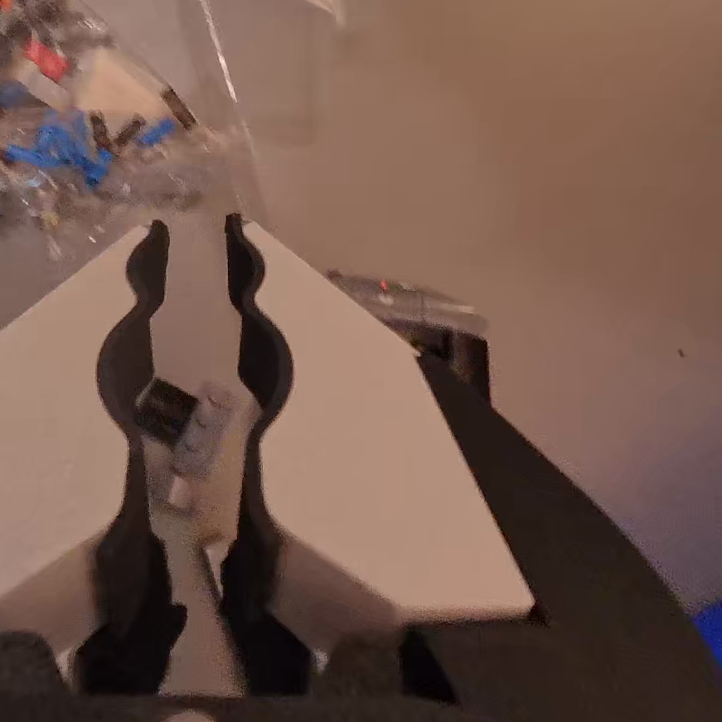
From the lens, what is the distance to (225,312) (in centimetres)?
22.2

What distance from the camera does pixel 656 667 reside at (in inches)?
2.77

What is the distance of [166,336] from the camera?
8.39 inches

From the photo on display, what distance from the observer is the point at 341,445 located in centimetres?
8.4

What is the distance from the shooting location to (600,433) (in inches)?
10.34

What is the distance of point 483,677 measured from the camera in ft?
0.215

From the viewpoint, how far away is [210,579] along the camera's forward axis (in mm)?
206

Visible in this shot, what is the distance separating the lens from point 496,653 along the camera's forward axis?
0.222 feet

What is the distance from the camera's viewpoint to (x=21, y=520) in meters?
0.066
